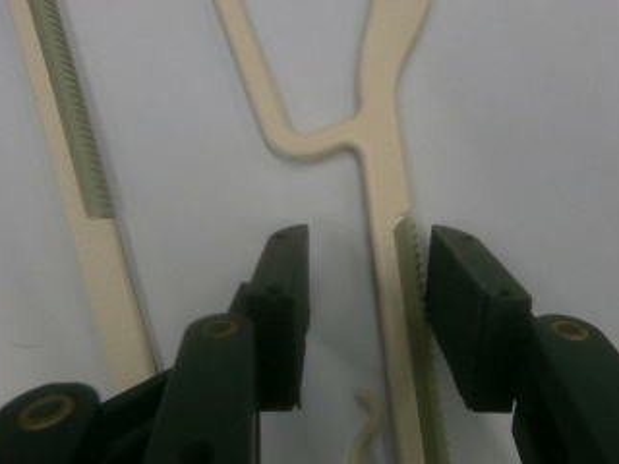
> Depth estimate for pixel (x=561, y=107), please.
I'd say 4.2 inches.
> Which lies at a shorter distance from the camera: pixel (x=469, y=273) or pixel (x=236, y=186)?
Pixel (x=469, y=273), it seems.
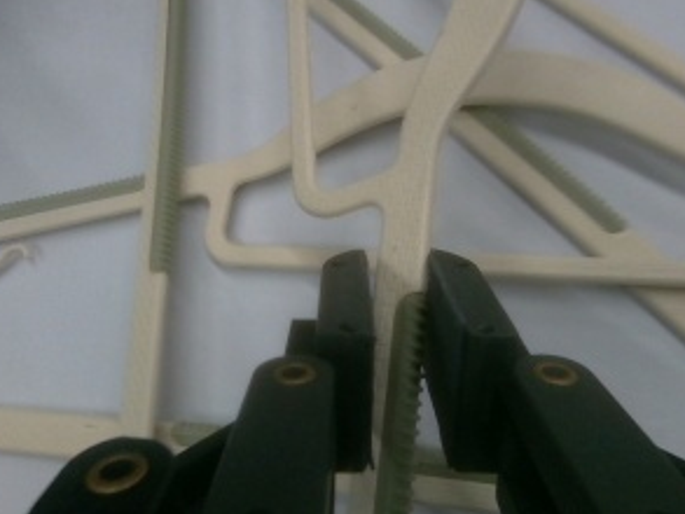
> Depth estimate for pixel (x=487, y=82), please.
I'd say 5.8 inches.
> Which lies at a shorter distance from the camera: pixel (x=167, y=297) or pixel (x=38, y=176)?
Pixel (x=167, y=297), it seems.
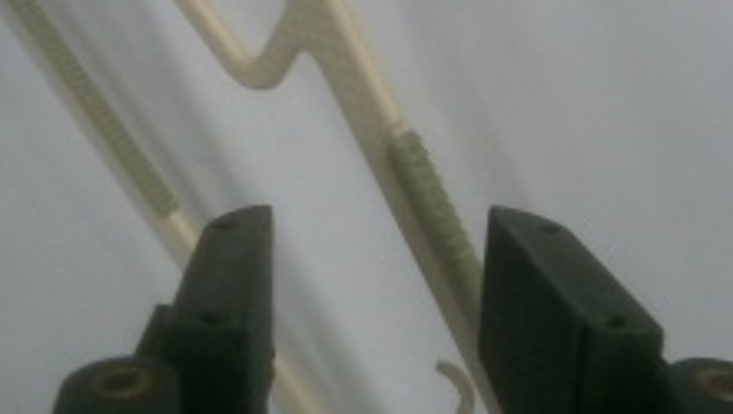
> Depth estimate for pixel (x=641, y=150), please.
I'd say 8.1 inches.
